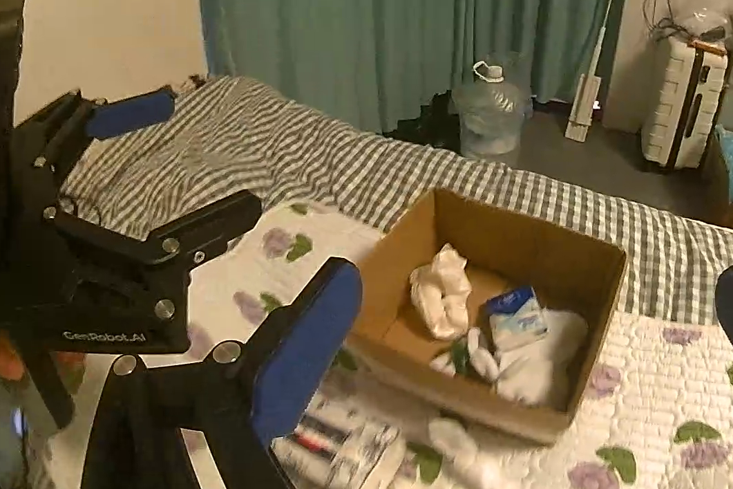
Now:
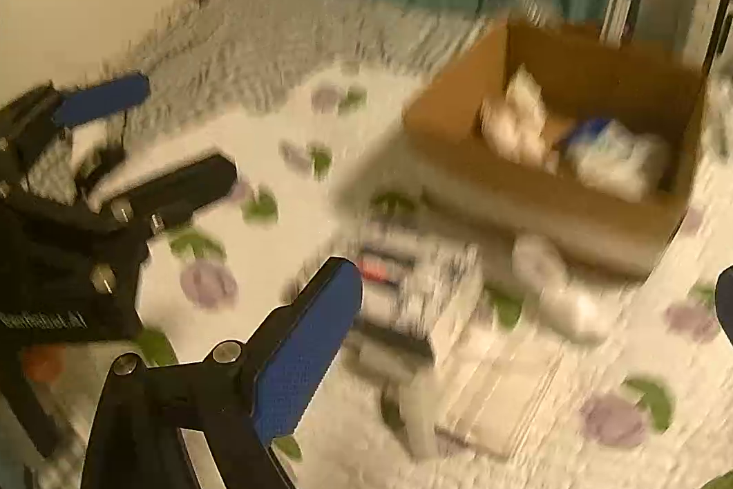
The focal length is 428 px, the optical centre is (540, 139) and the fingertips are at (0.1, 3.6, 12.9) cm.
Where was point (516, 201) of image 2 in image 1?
[432, 389]
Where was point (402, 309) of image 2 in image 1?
[334, 474]
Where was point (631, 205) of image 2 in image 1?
[530, 408]
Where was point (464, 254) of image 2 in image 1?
[384, 434]
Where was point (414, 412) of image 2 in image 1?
out of view
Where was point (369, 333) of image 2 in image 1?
[313, 486]
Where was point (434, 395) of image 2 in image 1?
out of view
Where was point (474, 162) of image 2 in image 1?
[395, 361]
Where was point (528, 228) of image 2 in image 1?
[444, 405]
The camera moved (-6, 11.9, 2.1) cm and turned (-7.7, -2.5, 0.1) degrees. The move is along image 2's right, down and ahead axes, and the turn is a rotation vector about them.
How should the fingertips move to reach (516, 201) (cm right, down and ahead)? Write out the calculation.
In image 1: (432, 389)
Lens distortion: too large to triangulate
Depth by eye ~ 31.1 cm
Right of the camera = (x - centre x) * depth / focal length = (516 - 540) * 31.1 / 428 = -1.7 cm
Down from the camera = (y - centre y) * depth / focal length = (201 - 139) * 31.1 / 428 = 4.5 cm
Offset = (right, down, depth) - fingertips = (-1.7, 4.5, 31.1) - (0.1, 3.6, 12.9) = (-1.8, 0.9, 18.2) cm
Between the fingers? no
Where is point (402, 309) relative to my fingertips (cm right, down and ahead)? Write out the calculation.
In image 1: (334, 474)
Lens distortion: too large to triangulate
Depth by eye ~ 23.4 cm
Right of the camera ~ -8.3 cm
Down from the camera ~ 10.3 cm
Offset = (right, down, depth) - fingertips = (-8.3, 10.3, 23.4) - (0.1, 3.6, 12.9) = (-8.4, 6.7, 10.5) cm
Between the fingers? no
